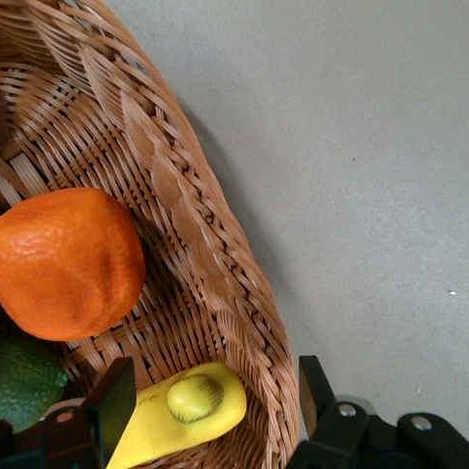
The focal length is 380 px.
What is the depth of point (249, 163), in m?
0.219
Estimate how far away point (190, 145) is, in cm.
15.8
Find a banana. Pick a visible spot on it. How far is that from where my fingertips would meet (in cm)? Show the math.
Where the fingertips would meet: pixel (216, 373), depth ≈ 16.4 cm
Banana: pixel (176, 415), depth ≈ 18.5 cm
Forward = object depth - fingertip depth = 18.5 - 16.4 = 2.1 cm
Right of the fingertips ≈ -2.1 cm
Down from the fingertips ≈ 2.8 cm
Straight-line distance = sqrt(forward^2 + right^2 + down^2) = sqrt(2.1^2 + (-2.1)^2 + 2.8^2) = 4.1 cm
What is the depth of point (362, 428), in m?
0.104
